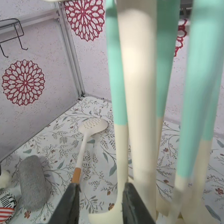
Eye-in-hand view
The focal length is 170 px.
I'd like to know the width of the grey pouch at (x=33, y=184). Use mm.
69 mm.
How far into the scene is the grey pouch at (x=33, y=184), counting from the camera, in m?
0.433 m.
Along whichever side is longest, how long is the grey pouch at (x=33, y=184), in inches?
6.0 in.
